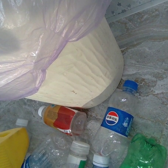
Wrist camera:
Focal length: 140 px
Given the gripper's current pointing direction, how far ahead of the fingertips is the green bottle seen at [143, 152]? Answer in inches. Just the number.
3.5
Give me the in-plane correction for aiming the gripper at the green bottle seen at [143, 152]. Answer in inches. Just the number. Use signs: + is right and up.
[+2.9, -5.2]
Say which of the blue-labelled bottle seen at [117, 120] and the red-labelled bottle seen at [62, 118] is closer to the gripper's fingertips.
blue-labelled bottle
